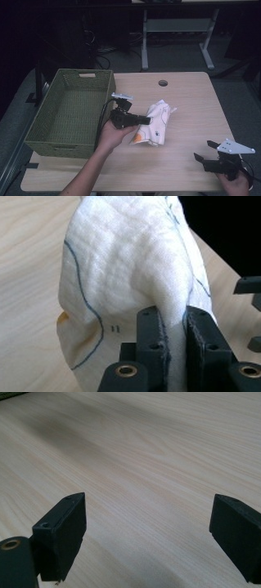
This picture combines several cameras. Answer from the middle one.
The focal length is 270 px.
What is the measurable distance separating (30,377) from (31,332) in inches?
1.59

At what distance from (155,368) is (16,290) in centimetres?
20.8

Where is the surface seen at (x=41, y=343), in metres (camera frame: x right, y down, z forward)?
(-0.076, 0.042, 0.232)

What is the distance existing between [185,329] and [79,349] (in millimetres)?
69

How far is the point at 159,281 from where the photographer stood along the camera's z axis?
96mm

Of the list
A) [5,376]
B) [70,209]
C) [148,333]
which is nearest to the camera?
[148,333]

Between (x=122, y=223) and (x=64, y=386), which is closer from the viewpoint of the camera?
(x=122, y=223)

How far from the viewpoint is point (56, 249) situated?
0.987ft

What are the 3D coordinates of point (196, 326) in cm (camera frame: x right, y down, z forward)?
(2.2, 1.0, 8.5)

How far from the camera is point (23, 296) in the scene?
0.251 metres

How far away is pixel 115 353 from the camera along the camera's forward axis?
0.130m

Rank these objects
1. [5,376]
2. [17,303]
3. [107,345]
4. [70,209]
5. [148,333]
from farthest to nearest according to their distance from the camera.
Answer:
1. [70,209]
2. [17,303]
3. [5,376]
4. [107,345]
5. [148,333]

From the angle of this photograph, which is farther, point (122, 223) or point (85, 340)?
point (85, 340)

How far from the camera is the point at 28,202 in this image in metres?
0.325

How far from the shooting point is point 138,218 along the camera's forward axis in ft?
0.331

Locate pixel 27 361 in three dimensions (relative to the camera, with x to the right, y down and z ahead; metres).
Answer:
(-0.083, 0.055, 0.218)

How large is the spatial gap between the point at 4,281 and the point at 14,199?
0.118m

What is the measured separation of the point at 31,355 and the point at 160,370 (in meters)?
0.174

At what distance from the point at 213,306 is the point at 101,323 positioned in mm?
276

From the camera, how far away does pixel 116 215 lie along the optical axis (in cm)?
10.2

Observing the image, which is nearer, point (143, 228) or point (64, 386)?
point (143, 228)

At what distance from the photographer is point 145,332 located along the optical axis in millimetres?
86

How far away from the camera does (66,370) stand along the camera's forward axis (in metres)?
0.227
